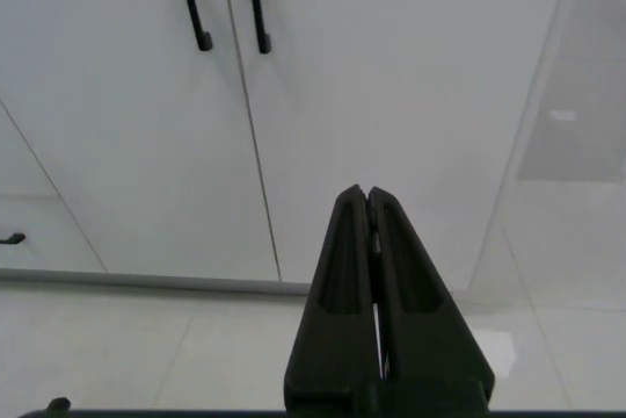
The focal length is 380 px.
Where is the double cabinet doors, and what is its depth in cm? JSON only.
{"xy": [377, 105], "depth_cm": 52.5}
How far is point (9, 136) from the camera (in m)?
0.61
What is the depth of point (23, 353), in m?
0.79
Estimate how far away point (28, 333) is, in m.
0.82
